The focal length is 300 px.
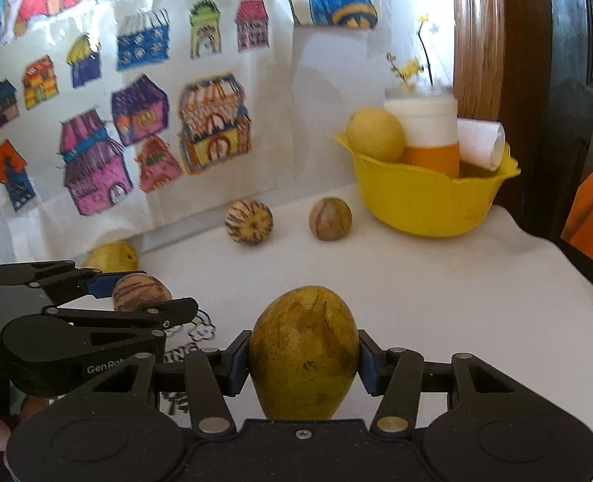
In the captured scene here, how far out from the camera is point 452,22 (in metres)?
0.298

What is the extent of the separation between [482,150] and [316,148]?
0.208 m

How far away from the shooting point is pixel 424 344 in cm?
21.7

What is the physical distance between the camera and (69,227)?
0.273 metres

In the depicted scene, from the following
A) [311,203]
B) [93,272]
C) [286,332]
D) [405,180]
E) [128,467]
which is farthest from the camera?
[311,203]

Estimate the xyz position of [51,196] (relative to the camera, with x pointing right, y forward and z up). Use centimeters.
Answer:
(-26.8, 25.1, 5.5)

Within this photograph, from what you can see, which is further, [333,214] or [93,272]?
[333,214]

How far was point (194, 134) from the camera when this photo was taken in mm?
302

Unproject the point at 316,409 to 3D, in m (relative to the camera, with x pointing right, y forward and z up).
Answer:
(0.008, 0.105, -0.065)

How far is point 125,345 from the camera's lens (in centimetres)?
12.1

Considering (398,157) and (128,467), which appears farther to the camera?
(398,157)

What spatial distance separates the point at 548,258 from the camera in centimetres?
27.5

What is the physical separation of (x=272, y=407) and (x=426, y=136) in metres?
0.276

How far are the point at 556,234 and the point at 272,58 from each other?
60.0 centimetres

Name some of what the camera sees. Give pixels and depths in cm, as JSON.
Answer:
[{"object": "bowl", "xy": [426, 199], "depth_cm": 27.0}, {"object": "white-and-orange jar", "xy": [431, 134], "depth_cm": 27.1}, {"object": "yellow-green mango", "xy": [303, 354], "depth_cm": 10.4}, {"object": "paper roll", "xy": [481, 140], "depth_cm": 28.6}]

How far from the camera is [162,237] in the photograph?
0.344m

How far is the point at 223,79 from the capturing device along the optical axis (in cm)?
28.8

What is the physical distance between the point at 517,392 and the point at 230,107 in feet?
1.109
